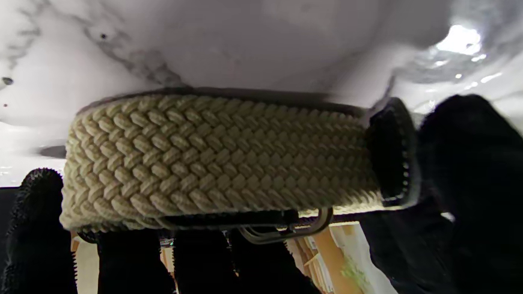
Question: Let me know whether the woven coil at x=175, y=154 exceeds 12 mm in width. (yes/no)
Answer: yes

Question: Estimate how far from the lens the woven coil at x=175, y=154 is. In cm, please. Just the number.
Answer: 7.3

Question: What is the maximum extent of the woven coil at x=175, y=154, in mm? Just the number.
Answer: 81

